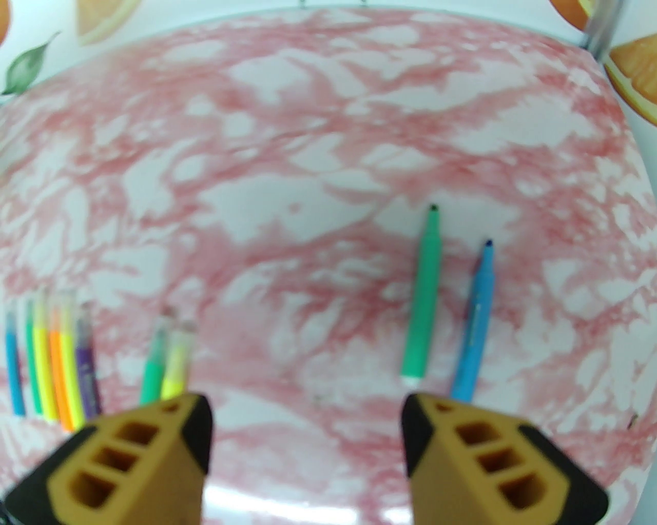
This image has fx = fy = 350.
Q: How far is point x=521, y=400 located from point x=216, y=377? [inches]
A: 8.4 in
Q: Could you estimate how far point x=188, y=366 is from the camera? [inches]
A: 8.8 in
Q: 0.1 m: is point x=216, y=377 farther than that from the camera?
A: yes
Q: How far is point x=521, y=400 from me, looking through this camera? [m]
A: 0.181 m
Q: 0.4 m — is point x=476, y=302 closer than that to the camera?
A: yes
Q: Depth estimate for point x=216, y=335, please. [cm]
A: 22.8 cm
